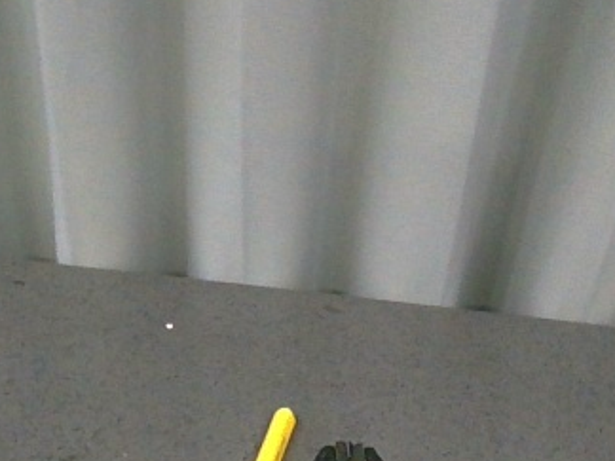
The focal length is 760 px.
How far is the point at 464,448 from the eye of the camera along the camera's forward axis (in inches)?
20.15

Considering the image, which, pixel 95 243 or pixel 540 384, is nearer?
pixel 540 384

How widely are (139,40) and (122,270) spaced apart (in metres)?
0.212

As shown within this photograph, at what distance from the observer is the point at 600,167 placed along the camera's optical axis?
0.609 metres

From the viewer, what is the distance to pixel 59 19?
58.3cm

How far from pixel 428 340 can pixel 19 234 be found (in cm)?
39.6

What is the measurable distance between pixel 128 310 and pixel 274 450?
220 mm

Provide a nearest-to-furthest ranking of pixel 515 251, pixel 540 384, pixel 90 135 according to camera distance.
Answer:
1. pixel 540 384
2. pixel 90 135
3. pixel 515 251

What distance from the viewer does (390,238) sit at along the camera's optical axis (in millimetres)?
657

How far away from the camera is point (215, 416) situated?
52.0cm

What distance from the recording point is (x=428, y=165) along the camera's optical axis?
61.8 cm

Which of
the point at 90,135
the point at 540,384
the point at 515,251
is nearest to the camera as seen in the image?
the point at 540,384

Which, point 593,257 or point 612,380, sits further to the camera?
point 593,257

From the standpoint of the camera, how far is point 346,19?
22.74 inches

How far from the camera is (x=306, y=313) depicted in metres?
0.655

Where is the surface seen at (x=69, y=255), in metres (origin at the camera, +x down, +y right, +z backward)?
(0.023, -0.219, -0.689)

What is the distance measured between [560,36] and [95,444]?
0.446 meters

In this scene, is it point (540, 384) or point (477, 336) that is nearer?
point (540, 384)

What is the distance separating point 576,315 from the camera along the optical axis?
2.210 feet

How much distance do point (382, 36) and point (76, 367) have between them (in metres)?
0.337

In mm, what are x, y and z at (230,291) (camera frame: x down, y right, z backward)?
(55, -69, -677)

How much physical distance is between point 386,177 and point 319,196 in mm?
57

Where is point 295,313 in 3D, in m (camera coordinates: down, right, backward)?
(0.073, -0.011, -0.653)
